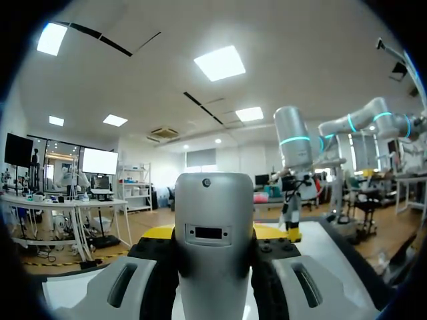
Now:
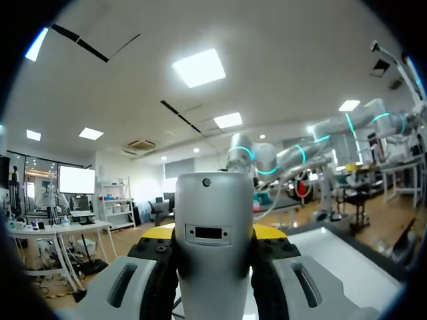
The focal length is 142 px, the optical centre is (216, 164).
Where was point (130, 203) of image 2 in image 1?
[149, 187]
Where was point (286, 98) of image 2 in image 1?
[306, 95]
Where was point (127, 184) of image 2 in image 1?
[148, 169]
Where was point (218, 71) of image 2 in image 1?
[238, 67]
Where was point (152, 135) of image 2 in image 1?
[174, 124]
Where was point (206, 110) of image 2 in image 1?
[228, 103]
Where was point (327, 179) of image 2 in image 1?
[339, 181]
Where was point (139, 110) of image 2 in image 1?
[163, 100]
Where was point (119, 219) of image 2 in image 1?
[136, 201]
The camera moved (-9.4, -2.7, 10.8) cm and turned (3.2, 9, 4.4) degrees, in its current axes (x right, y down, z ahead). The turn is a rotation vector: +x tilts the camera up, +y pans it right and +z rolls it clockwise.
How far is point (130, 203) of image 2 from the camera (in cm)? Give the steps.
In image 1: (149, 187)
Lens distortion: too large to triangulate
Depth by eye ≈ 407.9 cm
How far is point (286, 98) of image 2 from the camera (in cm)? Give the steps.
In image 1: (306, 95)
Lens distortion: too large to triangulate
Depth by eye ≈ 252.6 cm
